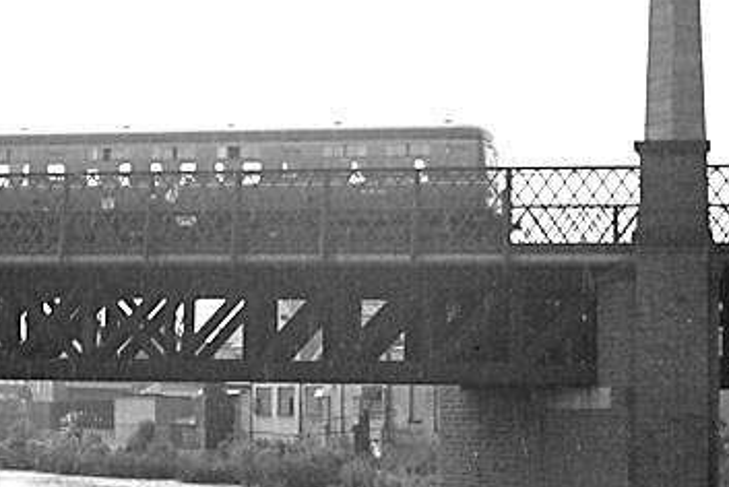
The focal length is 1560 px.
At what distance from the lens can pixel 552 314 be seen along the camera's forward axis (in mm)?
38061

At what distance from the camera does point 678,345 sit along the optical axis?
3350 centimetres

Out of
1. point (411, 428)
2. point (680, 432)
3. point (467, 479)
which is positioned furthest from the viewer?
point (411, 428)

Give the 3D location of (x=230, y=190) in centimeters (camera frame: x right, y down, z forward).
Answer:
(-337, -132, 3925)

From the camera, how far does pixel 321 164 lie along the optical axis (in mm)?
42319

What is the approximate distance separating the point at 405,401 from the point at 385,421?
1894 millimetres

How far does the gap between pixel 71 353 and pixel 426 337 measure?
825 centimetres

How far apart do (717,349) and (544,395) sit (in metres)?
4.73

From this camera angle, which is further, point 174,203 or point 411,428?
point 411,428

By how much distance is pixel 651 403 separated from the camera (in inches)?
1322

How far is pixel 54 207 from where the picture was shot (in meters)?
37.8

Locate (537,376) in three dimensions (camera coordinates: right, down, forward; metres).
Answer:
(3.92, 3.01, 35.45)

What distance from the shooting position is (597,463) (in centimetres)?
3480

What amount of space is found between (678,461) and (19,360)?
14996 millimetres

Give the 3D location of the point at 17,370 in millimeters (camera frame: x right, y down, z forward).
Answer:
(-7967, 2916, 35628)

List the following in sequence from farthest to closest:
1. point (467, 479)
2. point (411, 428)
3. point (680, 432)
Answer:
1. point (411, 428)
2. point (467, 479)
3. point (680, 432)

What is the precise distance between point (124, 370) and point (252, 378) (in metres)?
2.93

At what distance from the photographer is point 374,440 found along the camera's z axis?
78.8 meters

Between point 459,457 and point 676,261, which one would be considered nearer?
point 676,261

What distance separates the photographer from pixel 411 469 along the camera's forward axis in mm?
68613

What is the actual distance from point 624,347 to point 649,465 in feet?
8.46

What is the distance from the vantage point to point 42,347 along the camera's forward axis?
36527mm

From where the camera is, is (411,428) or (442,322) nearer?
(442,322)
